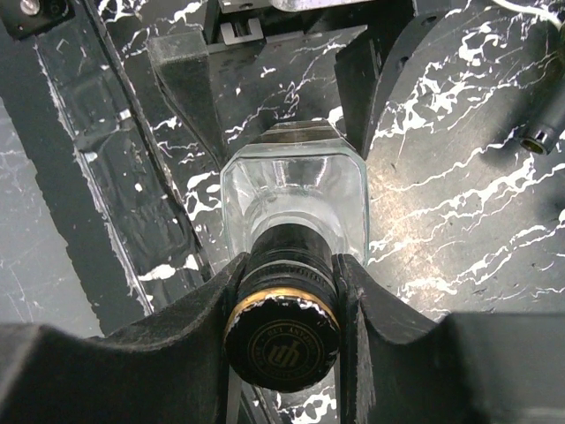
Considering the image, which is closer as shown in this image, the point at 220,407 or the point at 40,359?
the point at 40,359

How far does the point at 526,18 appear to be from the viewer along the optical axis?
0.349 meters

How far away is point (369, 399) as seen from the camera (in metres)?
0.064

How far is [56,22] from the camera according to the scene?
412 millimetres

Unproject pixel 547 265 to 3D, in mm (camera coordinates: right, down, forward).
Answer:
(254, 51, 344)

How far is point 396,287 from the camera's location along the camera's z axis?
1.193ft

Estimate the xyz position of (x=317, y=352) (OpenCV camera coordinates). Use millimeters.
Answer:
(9, 36, 98)

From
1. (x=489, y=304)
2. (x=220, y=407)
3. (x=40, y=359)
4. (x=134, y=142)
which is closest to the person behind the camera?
(x=40, y=359)

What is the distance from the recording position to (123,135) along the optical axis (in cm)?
40.5

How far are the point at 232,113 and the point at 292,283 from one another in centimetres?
31.4

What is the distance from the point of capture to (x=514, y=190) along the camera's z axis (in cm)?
34.9

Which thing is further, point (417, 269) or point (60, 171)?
point (60, 171)

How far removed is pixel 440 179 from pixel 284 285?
0.306m

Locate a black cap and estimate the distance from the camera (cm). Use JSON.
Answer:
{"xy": [282, 340], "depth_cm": 9.7}

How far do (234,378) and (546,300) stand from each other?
1.166 feet

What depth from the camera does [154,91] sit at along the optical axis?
1.306 ft

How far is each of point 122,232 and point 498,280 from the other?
1.234 feet

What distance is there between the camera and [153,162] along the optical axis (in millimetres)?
402
